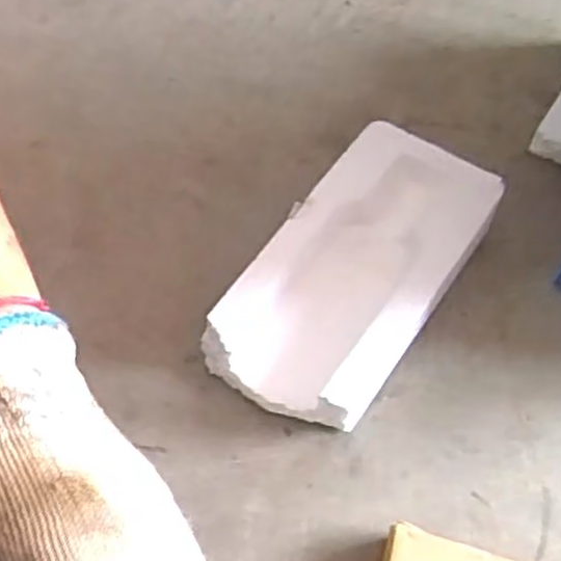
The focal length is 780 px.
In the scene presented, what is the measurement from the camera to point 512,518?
1.590 feet

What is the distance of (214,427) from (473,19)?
0.457m

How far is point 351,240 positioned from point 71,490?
388 millimetres

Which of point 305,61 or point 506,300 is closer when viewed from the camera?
point 506,300

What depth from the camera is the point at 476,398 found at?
52.9 centimetres

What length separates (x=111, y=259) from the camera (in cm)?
57.1

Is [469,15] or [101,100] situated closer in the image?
[101,100]

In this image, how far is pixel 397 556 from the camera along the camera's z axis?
440 millimetres

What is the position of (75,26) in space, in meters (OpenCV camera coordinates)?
(-0.182, -0.225, 0.706)

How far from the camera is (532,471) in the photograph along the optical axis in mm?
503

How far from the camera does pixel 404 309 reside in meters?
0.511

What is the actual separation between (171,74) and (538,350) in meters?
0.372

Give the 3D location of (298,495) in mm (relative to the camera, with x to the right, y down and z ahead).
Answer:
(11, 135, 486)

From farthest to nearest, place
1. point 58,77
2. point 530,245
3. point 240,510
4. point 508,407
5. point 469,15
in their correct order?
point 469,15 → point 58,77 → point 530,245 → point 508,407 → point 240,510

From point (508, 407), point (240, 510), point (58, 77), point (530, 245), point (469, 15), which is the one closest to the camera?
point (240, 510)

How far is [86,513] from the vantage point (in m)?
0.173

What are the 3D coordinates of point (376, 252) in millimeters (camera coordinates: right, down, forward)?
(65, -18, 535)

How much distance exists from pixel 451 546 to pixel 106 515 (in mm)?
322

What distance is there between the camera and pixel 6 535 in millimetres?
168

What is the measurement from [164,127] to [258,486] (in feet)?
1.002

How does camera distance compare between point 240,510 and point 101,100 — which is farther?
point 101,100

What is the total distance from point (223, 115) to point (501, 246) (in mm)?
243

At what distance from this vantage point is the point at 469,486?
19.42 inches
